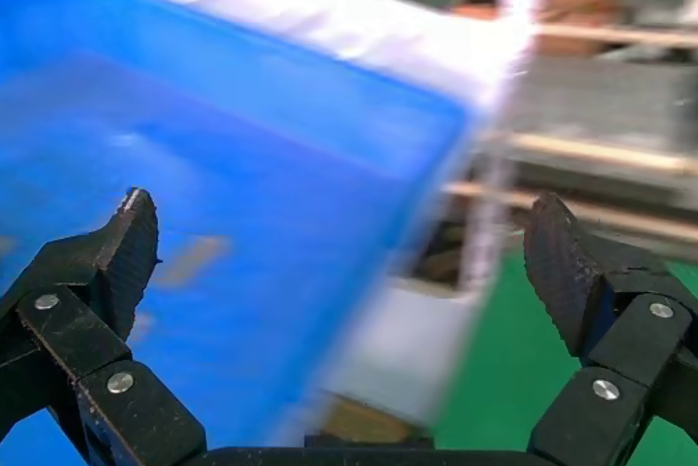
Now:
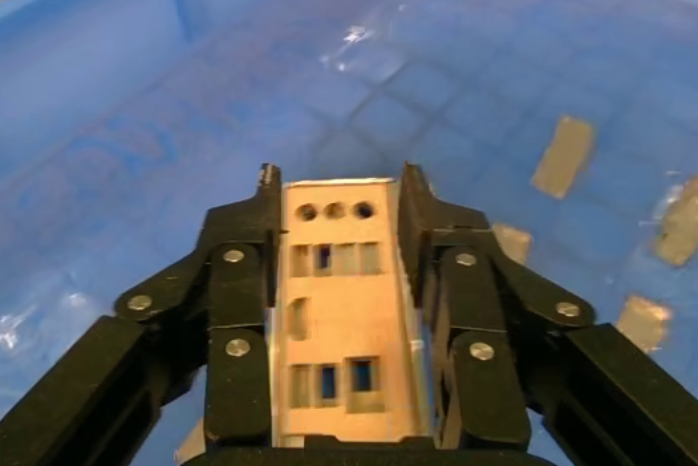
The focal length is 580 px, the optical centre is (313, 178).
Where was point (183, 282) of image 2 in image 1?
on the gripper
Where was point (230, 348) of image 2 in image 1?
on the gripper
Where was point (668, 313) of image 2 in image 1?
hidden
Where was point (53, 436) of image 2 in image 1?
on the gripper
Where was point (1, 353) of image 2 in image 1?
out of view
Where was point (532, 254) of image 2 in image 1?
hidden
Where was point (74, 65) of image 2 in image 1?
out of view
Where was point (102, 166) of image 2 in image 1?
out of view
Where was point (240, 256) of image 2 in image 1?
on the gripper
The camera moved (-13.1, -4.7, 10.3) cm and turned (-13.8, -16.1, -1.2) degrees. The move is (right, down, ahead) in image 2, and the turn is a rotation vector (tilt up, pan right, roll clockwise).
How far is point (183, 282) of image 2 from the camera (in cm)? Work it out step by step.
Same point in image 1: it moves with the camera, so can't triangulate
Depth by eye: about 11.6 cm
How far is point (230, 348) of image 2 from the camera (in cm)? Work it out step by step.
Same point in image 1: it moves with the camera, so can't triangulate
Depth by eye: about 9.5 cm
